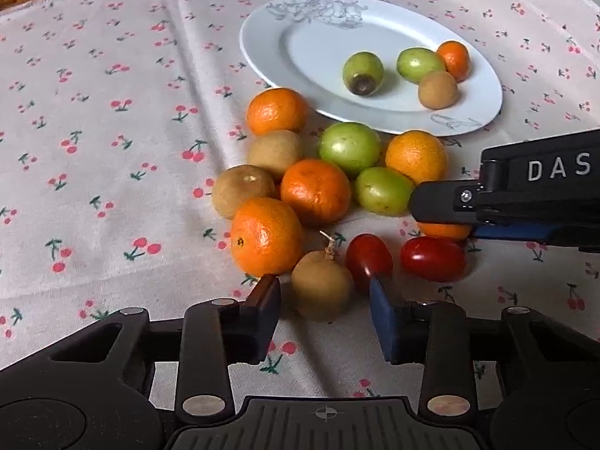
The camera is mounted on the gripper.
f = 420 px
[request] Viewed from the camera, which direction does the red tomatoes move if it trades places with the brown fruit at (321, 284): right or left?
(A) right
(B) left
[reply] (B)
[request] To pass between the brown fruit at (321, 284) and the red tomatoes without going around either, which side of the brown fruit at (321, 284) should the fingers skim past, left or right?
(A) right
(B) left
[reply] (A)
